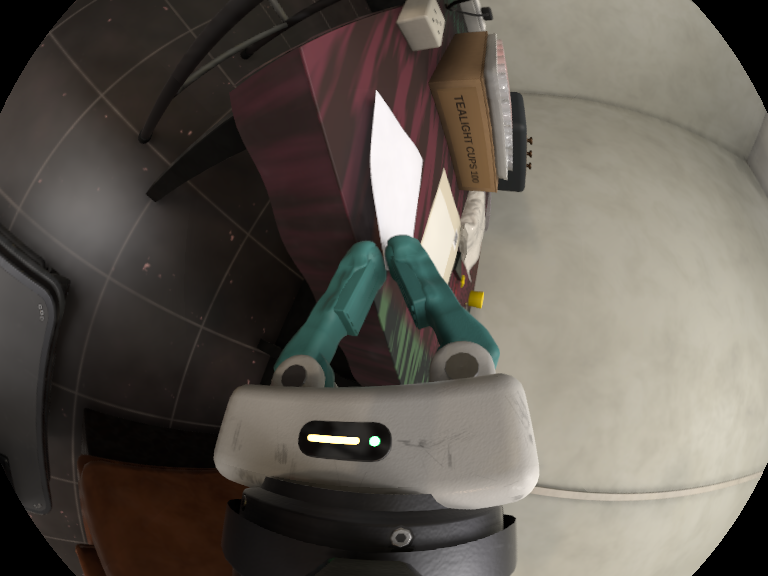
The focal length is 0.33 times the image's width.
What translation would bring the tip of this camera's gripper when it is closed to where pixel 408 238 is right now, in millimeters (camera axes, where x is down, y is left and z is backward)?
(-6, -9, 15)

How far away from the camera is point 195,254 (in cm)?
52.8

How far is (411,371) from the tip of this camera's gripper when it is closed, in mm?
184

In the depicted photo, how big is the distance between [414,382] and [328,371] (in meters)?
0.230

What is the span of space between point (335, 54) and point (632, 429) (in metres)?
0.812

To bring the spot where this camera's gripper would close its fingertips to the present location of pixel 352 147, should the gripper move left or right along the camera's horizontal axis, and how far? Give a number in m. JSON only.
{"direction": "left", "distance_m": 0.018}

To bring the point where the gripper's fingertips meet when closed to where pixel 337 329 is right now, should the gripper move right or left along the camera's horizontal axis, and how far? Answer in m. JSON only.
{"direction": "left", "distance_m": 0.019}

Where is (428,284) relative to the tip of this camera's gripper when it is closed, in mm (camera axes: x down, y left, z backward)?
(14, -15, 32)

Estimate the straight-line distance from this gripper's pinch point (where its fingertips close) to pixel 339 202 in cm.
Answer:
3.8

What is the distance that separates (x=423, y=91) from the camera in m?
0.186

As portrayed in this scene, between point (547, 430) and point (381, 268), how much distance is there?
59.6 centimetres

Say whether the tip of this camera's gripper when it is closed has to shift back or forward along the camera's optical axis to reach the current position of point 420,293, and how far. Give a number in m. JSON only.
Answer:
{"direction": "back", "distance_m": 0.034}

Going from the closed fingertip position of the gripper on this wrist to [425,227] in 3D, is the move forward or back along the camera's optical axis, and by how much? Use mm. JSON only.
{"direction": "forward", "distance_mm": 111}

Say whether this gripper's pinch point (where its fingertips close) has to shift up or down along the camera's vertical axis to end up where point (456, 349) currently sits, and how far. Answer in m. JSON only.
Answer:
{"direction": "down", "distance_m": 0.033}

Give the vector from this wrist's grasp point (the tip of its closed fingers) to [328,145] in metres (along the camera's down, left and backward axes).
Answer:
(-0.053, 0.028, 0.015)

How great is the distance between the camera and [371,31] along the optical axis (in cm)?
10.6

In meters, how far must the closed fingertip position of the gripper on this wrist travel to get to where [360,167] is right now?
0.055

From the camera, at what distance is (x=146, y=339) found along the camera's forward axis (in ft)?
1.382

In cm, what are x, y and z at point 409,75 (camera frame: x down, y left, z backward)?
(-17.7, -2.1, -15.9)

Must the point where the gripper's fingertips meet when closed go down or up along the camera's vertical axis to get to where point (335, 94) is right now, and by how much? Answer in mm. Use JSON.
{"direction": "up", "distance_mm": 82}
